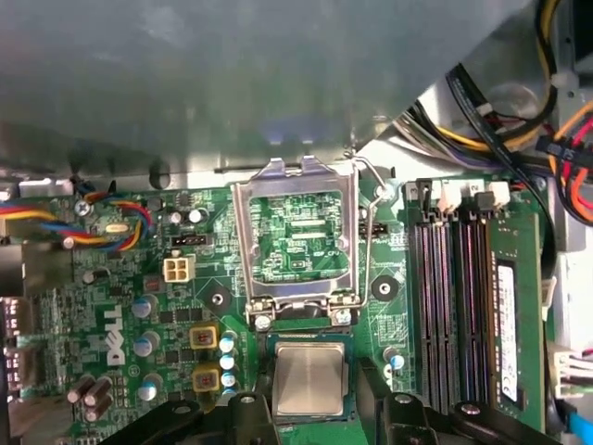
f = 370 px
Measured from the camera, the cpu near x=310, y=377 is 159 mm away.
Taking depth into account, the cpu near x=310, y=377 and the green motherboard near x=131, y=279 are 90 mm apart.
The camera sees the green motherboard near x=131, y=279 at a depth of 162 mm.
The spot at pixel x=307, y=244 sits 166 mm from the camera.
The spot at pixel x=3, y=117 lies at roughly 79 mm from the camera.
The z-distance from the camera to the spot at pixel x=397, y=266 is 168 mm.
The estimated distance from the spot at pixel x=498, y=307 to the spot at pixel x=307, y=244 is 87 mm.
